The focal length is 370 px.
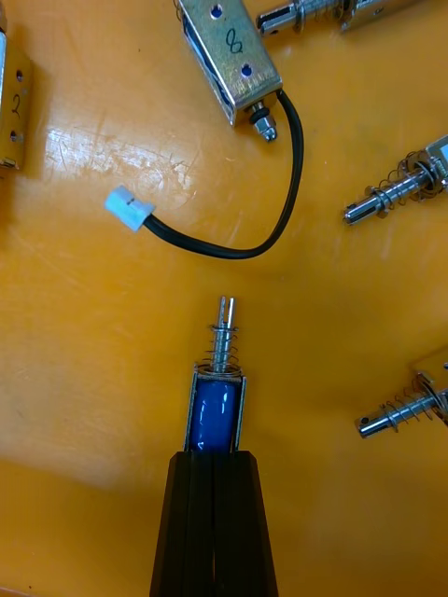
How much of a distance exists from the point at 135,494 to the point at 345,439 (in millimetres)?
73

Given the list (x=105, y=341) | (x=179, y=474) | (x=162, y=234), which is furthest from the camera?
(x=105, y=341)

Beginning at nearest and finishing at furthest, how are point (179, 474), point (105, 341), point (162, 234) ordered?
point (162, 234) → point (179, 474) → point (105, 341)

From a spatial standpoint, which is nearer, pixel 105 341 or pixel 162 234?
pixel 162 234

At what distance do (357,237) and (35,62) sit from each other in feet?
0.342

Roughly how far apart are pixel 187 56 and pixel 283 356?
92 mm

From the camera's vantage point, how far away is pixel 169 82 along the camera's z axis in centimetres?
10.2

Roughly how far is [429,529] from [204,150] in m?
0.147

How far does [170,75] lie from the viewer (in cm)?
10.1

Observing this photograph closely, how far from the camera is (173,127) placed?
0.104 meters

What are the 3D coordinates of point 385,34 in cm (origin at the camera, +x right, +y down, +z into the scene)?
(4.7, -7.0, 10.0)

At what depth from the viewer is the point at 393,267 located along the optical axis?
11.0 centimetres

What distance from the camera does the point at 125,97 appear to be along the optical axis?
102mm

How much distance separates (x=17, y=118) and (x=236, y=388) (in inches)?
3.70

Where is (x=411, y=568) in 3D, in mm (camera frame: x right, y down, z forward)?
(69, 99, 128)

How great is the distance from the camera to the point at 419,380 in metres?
0.108

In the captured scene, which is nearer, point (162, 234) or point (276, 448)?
point (162, 234)

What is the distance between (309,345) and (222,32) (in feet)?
0.289

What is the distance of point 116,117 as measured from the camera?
103 mm

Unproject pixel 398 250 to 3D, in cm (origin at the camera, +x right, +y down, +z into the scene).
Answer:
(5.5, -1.2, 10.9)

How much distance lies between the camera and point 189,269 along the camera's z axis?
0.362 feet

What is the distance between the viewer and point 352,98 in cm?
10.3
